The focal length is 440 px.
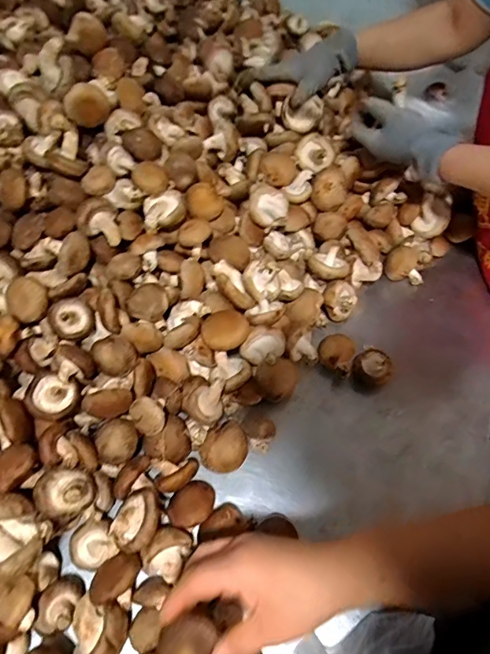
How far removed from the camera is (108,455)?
16.74 inches

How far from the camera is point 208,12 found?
81.8 centimetres

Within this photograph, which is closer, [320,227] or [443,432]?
[443,432]

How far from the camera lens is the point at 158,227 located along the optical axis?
51.7 cm

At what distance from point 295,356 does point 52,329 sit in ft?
0.917

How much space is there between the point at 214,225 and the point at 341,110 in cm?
35.3

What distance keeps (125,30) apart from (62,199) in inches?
12.68

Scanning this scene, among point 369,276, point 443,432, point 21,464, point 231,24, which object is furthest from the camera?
point 231,24

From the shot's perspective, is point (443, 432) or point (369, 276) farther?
point (369, 276)

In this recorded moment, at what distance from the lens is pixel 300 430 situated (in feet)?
1.663

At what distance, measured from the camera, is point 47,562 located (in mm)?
408

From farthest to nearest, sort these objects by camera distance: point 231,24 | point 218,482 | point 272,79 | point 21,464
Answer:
point 231,24, point 272,79, point 218,482, point 21,464

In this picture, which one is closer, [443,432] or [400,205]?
[443,432]

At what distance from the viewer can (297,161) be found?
2.039 feet

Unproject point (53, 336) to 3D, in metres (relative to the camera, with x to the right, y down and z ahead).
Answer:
(-0.204, 0.010, 0.470)

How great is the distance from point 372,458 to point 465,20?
2.176ft

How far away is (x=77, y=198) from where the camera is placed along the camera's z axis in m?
0.508

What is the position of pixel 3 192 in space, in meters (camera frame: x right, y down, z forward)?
(-0.262, -0.146, 0.478)

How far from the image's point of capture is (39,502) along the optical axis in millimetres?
390

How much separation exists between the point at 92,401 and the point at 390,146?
48.1cm

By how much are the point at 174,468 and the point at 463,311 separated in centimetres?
44.8

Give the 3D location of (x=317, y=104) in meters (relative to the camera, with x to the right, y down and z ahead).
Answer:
(0.104, -0.321, 0.635)

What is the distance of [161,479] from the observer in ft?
1.461
